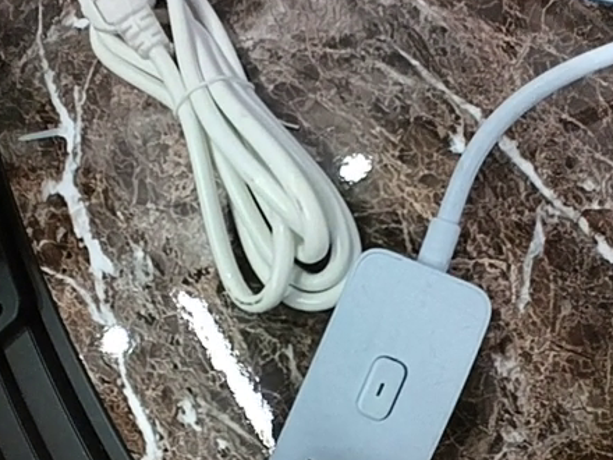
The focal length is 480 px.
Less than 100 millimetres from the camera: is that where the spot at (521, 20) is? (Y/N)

N

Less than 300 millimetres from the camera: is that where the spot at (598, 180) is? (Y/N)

Y

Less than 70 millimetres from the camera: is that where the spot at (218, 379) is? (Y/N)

N

